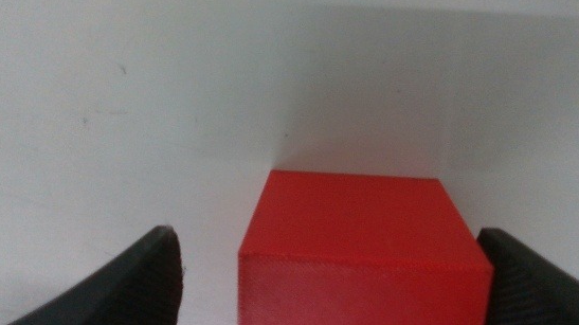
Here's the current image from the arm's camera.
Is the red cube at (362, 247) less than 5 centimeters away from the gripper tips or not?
Yes.
